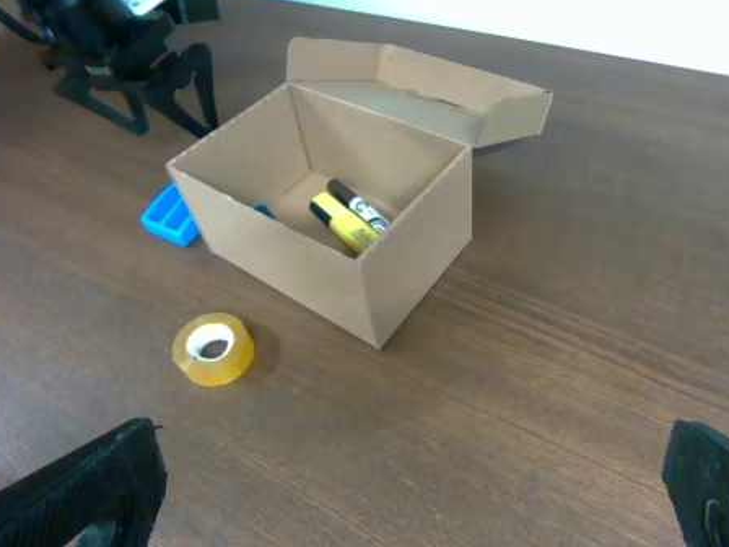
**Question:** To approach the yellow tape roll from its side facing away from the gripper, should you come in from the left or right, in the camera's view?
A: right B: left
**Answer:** B: left

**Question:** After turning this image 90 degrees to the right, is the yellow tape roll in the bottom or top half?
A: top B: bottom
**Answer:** A: top

